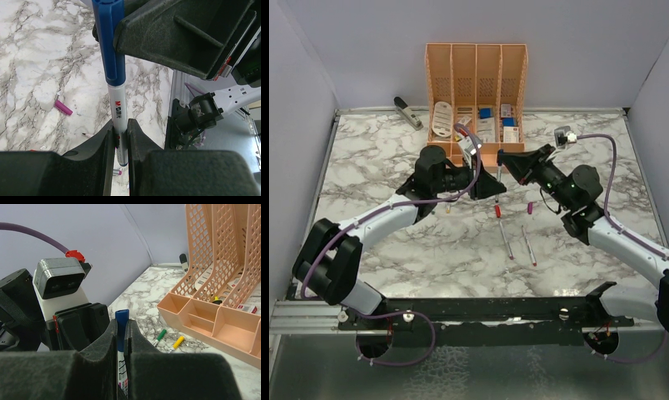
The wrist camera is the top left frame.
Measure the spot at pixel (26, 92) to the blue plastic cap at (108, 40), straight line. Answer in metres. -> About 0.330 metres, straight-line.
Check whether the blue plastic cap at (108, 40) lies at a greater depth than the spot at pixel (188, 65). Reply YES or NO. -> NO
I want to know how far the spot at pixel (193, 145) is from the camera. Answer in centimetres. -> The spot at pixel (193, 145) sits about 53.0 centimetres away.
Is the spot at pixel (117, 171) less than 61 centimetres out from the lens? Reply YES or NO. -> YES
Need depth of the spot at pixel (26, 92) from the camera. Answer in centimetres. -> I'd estimate 33.2 centimetres.
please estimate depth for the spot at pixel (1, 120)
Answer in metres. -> Maybe 0.284 metres.
